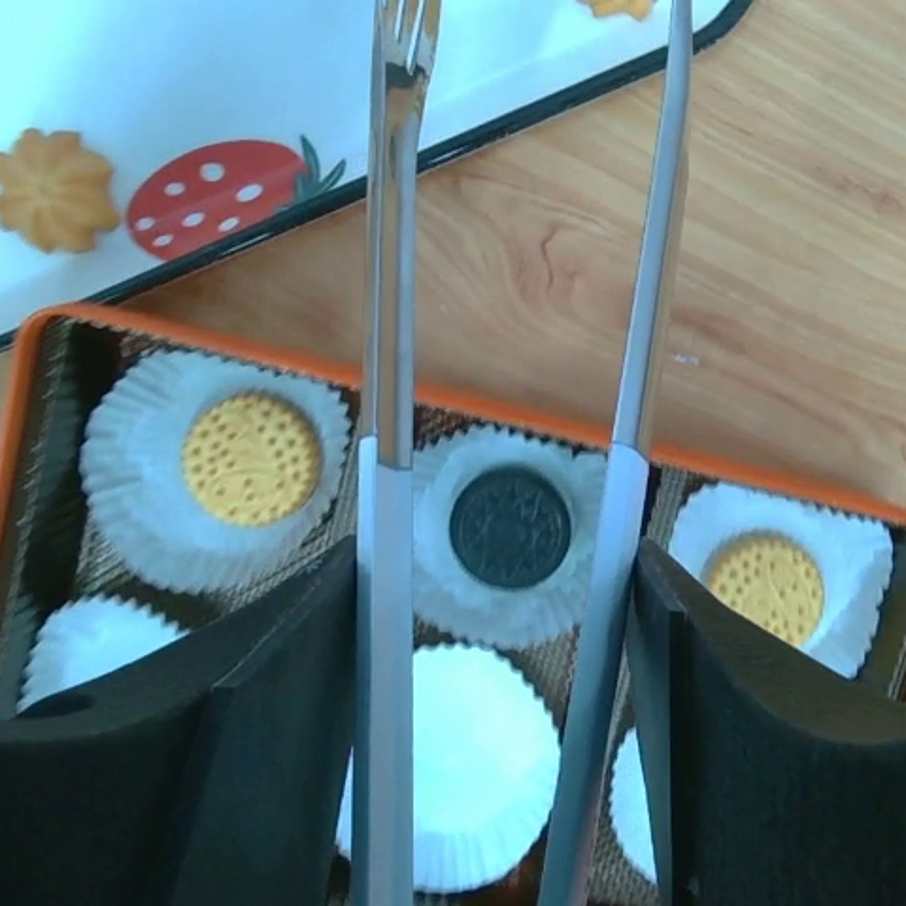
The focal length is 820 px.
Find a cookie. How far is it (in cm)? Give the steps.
Pixel: (51, 174)
Endpoints: (44, 132), (62, 250)
Apparent size = √((62 − 44)² + (250 − 132)²) = 119 px
Physical size ≈ 4.2 cm
Distance from the camera = focal length × physical size ÷ apparent size = 820 × 4.2 ÷ 119 = 28.9 cm
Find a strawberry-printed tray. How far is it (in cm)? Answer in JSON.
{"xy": [206, 89], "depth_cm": 28.9}
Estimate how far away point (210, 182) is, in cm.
29.3
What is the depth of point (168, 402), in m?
0.291
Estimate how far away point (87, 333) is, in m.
0.262
